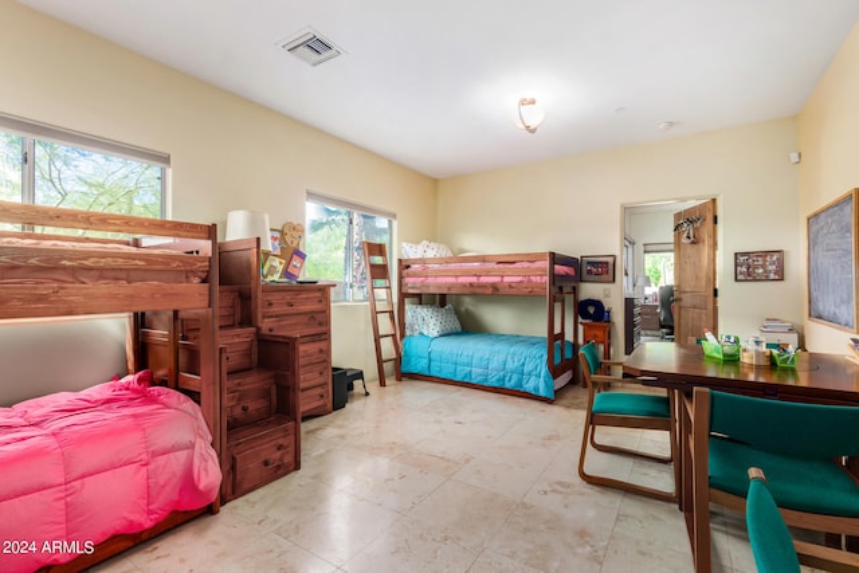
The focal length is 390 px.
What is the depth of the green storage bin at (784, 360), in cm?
194.5
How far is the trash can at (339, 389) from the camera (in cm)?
372.4
